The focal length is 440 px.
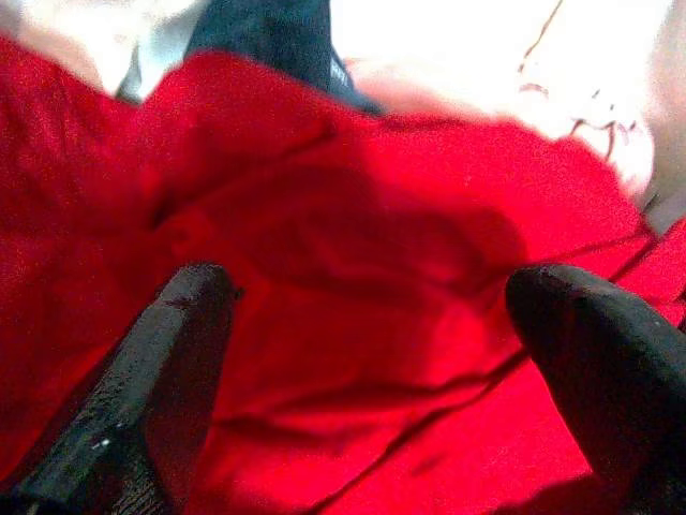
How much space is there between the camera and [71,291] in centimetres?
12.5

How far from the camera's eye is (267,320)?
4.71 inches

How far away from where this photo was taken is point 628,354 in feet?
0.21

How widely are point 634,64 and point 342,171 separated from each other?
0.24 m

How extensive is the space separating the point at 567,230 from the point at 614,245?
0.01 m

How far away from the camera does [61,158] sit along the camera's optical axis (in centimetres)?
14.0

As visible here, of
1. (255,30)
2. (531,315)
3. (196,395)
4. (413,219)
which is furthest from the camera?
(255,30)

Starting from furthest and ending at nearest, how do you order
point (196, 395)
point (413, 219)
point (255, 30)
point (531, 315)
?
point (255, 30), point (413, 219), point (531, 315), point (196, 395)

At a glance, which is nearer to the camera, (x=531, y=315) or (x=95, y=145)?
(x=531, y=315)

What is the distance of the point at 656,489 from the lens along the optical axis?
2.39 inches

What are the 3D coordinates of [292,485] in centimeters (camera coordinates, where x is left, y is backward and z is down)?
(1.2, -10.5, 5.7)

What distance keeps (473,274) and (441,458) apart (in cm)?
4.8

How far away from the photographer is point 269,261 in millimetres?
124

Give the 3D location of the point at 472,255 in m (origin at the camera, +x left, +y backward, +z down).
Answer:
(-0.036, -0.120, 0.001)

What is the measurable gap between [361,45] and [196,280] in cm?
19.9

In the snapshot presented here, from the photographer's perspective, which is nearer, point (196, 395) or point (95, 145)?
point (196, 395)

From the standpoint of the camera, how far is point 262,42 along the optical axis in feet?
0.51

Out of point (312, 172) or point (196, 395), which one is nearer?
point (196, 395)

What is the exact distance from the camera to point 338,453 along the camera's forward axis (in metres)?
0.11

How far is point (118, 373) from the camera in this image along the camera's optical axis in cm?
6.0

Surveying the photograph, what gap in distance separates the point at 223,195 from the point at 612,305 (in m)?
0.10

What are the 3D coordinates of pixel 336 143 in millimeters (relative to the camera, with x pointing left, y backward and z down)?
(1, -127, -32)

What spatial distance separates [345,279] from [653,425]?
0.07 meters
